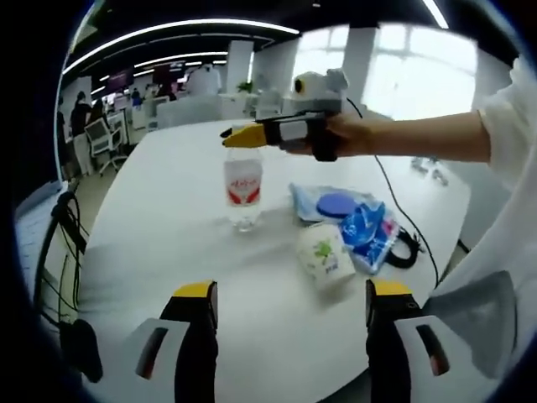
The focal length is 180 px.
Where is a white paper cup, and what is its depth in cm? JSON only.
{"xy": [325, 253], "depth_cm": 21.6}
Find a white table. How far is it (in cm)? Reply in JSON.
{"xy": [168, 243], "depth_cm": 25.0}
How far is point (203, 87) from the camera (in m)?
1.952
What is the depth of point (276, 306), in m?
0.206
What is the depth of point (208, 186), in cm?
39.2
